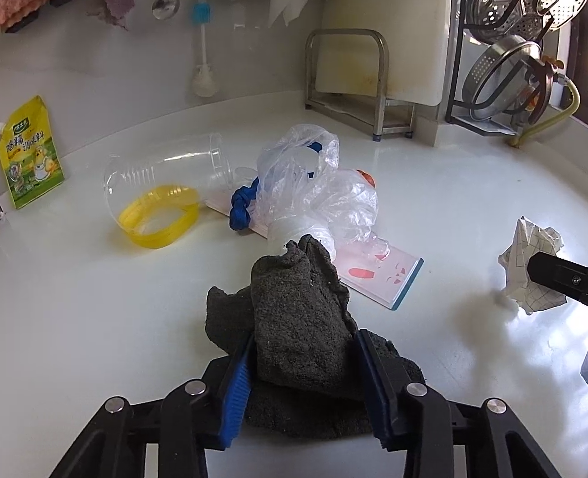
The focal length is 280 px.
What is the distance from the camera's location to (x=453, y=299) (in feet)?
0.530

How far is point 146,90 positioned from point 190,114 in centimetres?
9.7

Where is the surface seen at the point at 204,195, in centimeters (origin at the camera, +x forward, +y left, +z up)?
(20.9, 7.0, 3.5)

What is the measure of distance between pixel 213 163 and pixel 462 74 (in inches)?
14.85

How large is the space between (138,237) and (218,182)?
80mm

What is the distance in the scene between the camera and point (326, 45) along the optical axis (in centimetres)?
40.8

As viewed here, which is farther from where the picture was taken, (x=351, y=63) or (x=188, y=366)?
(x=351, y=63)

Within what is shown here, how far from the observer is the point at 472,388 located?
113 mm

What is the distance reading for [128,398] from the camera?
11.4 centimetres

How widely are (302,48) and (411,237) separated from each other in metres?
0.451

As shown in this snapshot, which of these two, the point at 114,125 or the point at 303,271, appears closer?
the point at 303,271

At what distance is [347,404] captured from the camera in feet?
0.334

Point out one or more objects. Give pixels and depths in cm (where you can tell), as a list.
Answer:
- clear plastic bag (320, 190)
- yellow pouch (30, 158)
- white counter (58, 316)
- dark grey rag (302, 325): 10.1 cm
- metal stand (351, 81): 38.5 cm
- pink card (374, 276): 17.9 cm

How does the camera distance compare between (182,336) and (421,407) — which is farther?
(182,336)

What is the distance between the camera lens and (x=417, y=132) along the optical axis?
1.285 feet

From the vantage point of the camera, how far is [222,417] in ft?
0.208

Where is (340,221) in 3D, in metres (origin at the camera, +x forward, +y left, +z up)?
(0.163, -0.028, 0.010)

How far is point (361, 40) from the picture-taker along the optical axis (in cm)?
32.4
